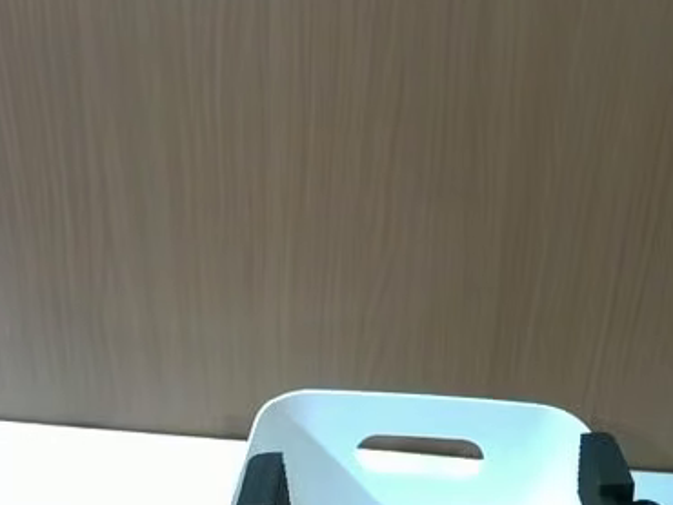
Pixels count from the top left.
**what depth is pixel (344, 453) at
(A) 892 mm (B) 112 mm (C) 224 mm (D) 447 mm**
D

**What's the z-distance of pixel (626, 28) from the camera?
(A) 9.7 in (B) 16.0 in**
B

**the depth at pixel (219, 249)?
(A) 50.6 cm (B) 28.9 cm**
A

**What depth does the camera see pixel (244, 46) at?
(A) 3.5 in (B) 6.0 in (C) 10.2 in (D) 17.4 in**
D

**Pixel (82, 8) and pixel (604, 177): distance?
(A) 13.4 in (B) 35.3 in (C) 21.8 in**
A

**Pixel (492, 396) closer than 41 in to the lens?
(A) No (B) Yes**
B

